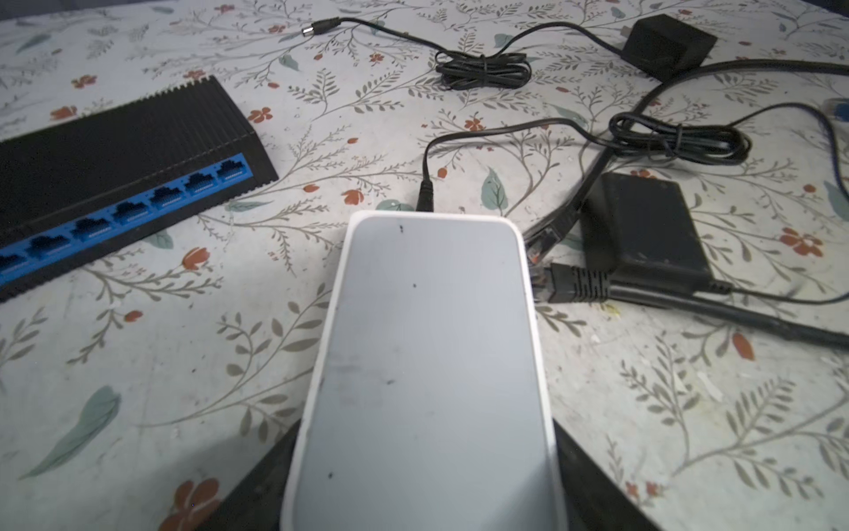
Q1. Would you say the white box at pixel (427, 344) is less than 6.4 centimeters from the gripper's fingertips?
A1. Yes

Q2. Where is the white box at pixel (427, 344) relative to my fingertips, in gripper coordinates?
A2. 0.2 centimeters to the right, 2.6 centimeters up, 1.1 centimeters forward

